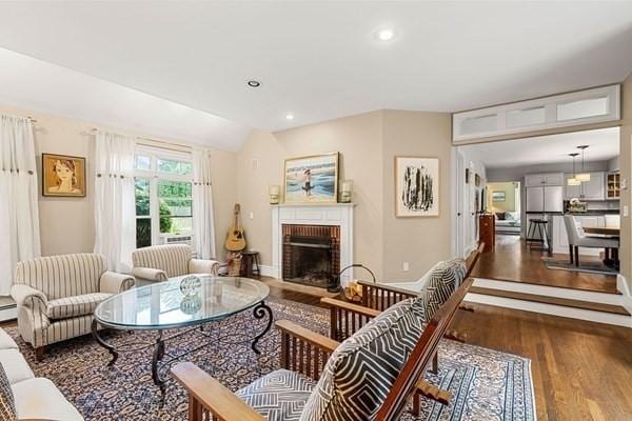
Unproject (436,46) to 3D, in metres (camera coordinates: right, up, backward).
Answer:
(1.07, 1.45, -2.62)

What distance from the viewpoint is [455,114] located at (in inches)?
171

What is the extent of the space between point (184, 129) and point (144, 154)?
77 centimetres

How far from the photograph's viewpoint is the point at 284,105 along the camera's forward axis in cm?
414

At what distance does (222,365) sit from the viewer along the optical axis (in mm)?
2354

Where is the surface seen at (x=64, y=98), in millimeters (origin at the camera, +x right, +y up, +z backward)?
(-3151, 1407, -3721)

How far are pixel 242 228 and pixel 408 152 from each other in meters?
3.52

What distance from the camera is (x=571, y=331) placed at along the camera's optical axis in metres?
3.04

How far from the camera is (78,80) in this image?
3.68m

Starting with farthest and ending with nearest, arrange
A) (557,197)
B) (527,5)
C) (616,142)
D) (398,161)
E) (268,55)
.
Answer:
(557,197) > (616,142) > (398,161) > (268,55) > (527,5)

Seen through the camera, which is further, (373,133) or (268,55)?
(373,133)

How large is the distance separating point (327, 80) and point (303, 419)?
3.25 metres

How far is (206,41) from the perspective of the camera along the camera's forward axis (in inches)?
100

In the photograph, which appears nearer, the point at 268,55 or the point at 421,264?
the point at 268,55

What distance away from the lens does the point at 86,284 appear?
123 inches

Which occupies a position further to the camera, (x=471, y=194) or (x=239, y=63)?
(x=471, y=194)

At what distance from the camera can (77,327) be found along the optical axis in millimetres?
2654

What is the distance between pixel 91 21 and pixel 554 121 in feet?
16.1

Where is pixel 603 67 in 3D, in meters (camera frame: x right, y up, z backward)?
(2.93, 1.46, -3.03)

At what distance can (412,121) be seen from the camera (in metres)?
4.36

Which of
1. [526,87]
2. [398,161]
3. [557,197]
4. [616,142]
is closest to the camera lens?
[526,87]

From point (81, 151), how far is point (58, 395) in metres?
3.65

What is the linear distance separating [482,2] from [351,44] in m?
1.00
